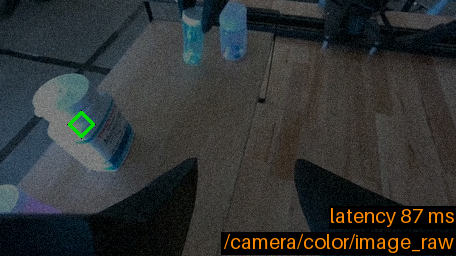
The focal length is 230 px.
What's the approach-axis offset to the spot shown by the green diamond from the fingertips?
about 6.2cm
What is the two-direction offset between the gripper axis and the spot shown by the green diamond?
left: 11.9cm, up: 0.2cm
